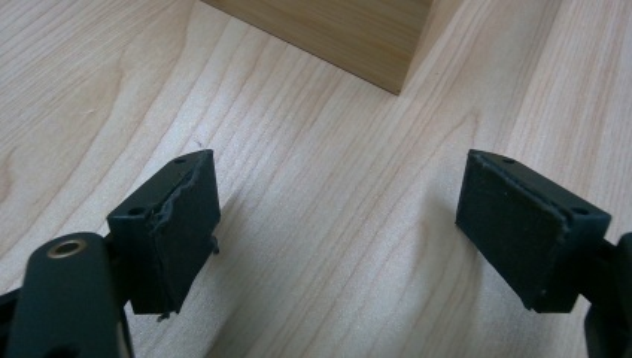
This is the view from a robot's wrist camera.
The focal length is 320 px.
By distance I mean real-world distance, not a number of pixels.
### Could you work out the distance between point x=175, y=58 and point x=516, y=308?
Roughly 0.146 m.

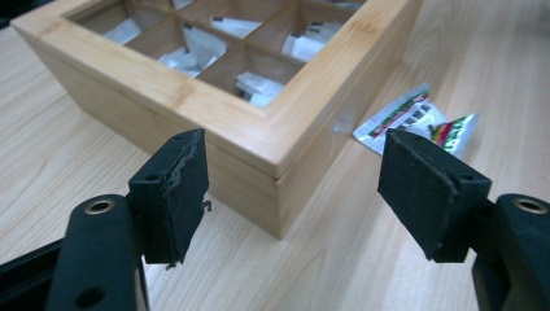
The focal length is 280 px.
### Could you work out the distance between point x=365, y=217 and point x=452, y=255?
Roughly 0.118 m.

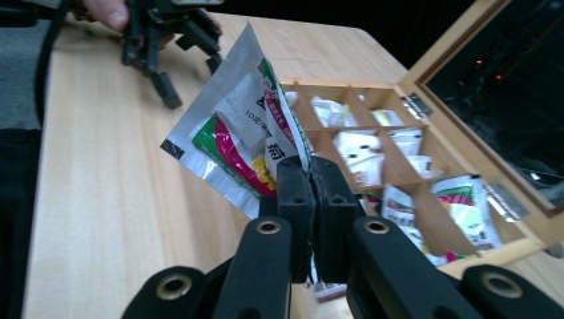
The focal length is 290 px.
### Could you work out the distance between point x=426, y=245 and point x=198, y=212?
Roughly 0.200 m.

